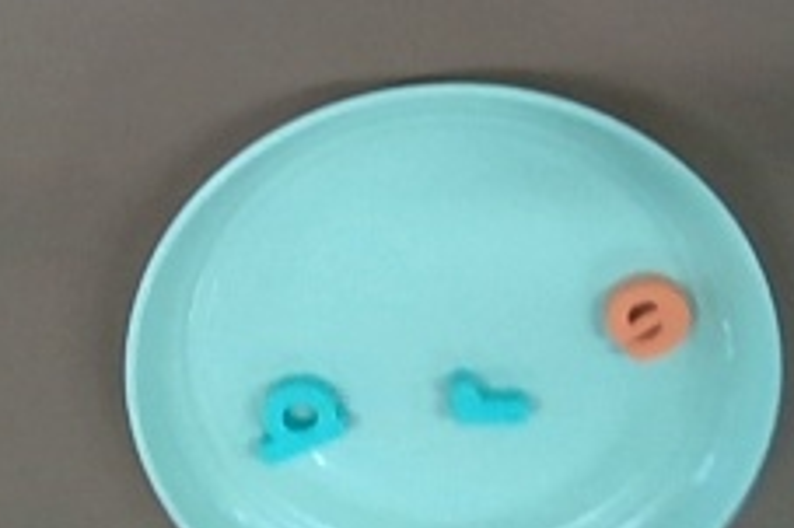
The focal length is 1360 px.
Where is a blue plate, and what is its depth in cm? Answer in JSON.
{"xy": [393, 417], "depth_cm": 43.9}
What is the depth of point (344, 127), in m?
0.397
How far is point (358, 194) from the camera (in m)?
0.412
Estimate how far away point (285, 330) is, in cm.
42.9
